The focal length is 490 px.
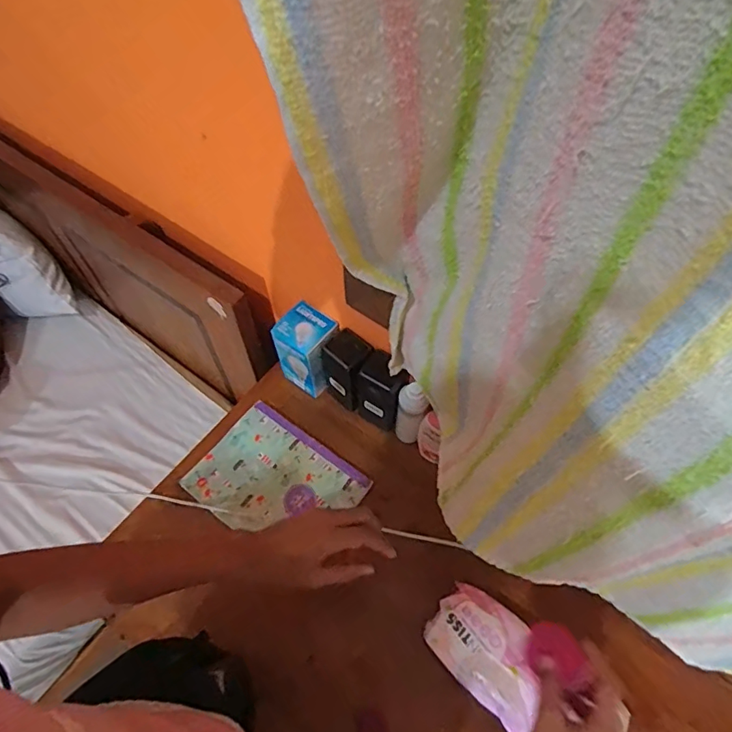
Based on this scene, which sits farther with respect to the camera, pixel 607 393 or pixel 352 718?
pixel 352 718

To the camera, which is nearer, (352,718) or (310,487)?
(352,718)

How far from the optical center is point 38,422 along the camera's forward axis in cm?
99.3

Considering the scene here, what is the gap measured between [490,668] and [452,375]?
32.4 centimetres

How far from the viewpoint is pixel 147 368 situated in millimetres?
1064

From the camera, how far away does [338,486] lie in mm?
673

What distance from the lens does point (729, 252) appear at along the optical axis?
174 mm

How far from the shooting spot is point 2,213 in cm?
107.1

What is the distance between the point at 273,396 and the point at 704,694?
64.8 cm

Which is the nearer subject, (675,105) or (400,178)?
(675,105)

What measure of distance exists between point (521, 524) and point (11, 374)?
108.8 cm

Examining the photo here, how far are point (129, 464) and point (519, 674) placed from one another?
767 millimetres

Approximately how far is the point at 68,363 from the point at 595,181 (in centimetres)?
111.3

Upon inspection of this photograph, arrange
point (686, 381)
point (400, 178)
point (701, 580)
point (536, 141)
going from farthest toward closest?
point (701, 580)
point (400, 178)
point (536, 141)
point (686, 381)

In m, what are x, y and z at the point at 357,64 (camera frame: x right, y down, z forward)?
(-0.004, -0.123, 0.201)

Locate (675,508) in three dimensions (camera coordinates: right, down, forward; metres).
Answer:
(0.162, 0.074, 0.259)

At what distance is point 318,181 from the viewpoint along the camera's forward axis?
258 mm

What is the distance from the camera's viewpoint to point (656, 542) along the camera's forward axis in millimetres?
297

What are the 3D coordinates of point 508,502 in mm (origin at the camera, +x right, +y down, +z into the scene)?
(109, 105, 380)

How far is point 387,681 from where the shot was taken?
57.1cm

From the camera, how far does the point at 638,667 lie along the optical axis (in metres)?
0.58

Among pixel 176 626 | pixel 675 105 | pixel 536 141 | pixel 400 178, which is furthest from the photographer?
pixel 176 626

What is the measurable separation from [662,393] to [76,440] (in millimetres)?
1041
